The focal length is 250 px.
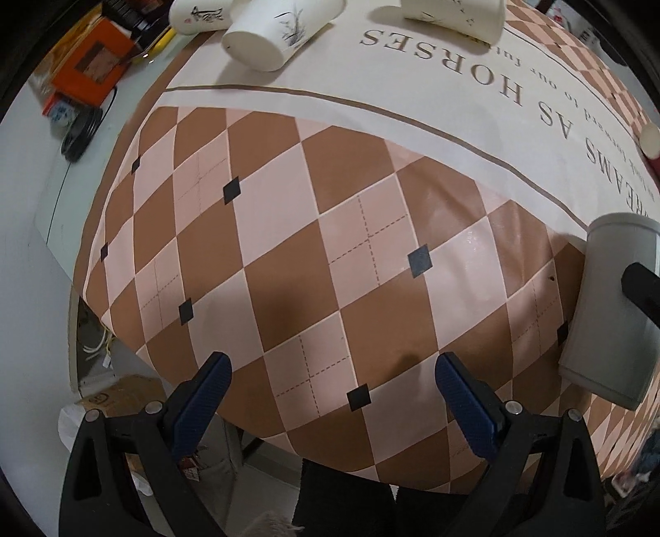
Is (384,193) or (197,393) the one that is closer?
(197,393)

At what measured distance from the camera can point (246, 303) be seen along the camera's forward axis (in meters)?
0.175

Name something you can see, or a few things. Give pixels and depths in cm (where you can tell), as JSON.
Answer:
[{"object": "tablecloth", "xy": [288, 247], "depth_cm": 17.3}, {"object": "orange box", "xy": [90, 66]}, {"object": "red cup", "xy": [651, 140]}]

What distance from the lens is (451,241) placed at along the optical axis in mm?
160

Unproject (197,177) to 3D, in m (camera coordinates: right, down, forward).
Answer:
(-0.116, -0.089, 0.185)

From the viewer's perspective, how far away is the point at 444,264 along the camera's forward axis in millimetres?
160

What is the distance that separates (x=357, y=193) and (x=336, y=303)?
0.077 m

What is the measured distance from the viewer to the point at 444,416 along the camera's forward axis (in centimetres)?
15.6

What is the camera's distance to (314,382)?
0.552 ft

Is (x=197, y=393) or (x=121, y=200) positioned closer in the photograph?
(x=197, y=393)

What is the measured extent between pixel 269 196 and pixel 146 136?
0.196 meters

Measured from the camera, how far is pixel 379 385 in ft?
0.534

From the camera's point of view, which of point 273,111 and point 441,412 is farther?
point 273,111

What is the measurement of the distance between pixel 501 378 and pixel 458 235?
11.4 cm

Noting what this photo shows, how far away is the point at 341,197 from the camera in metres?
0.169

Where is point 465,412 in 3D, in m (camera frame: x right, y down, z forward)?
(0.052, 0.051, 0.079)

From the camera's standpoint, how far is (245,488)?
2.748ft

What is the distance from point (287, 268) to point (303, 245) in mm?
19
